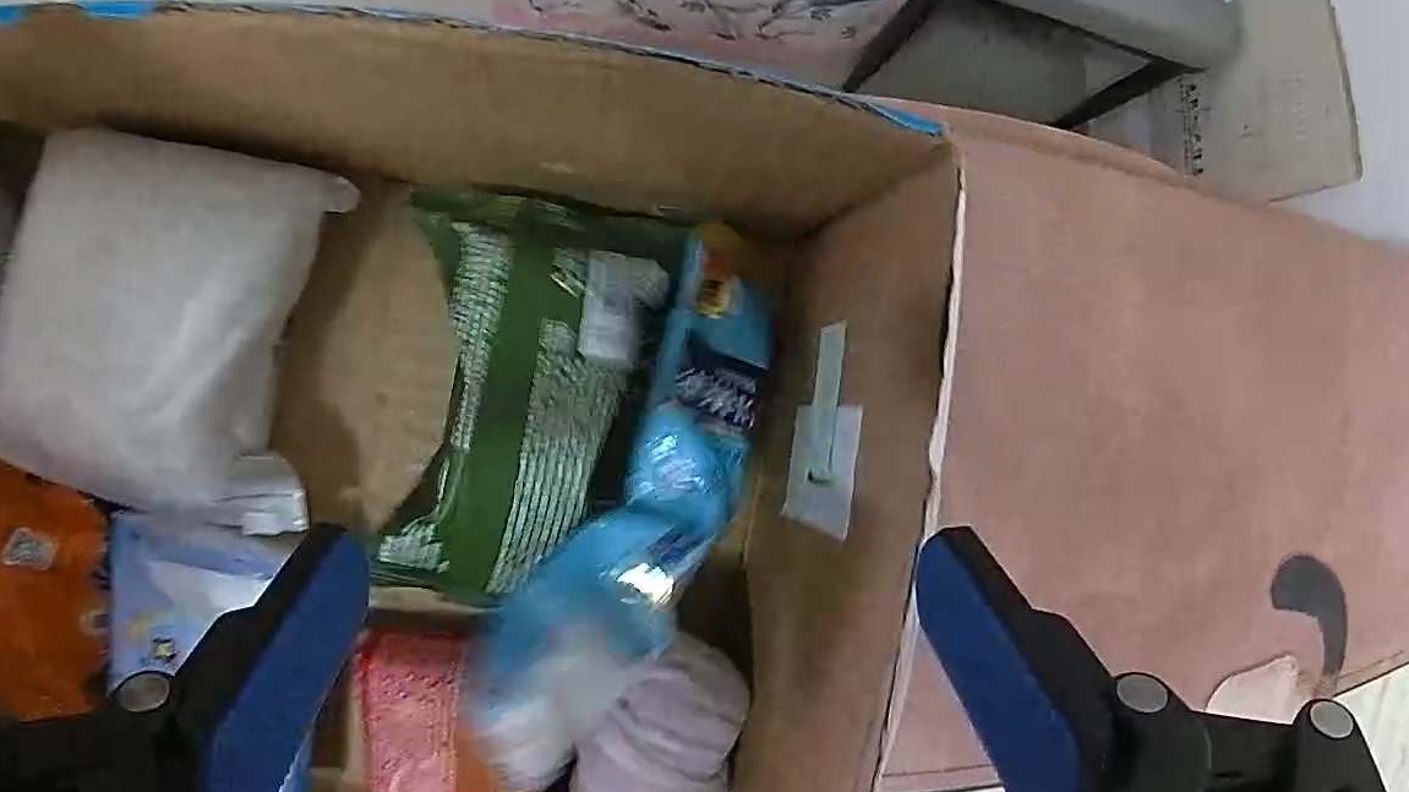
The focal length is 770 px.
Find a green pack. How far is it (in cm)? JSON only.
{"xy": [560, 294], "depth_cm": 18.3}
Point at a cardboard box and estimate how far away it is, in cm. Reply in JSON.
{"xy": [1179, 387], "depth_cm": 25.3}
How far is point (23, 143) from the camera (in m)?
0.200
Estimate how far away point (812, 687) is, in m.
0.154
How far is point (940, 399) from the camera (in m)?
0.128
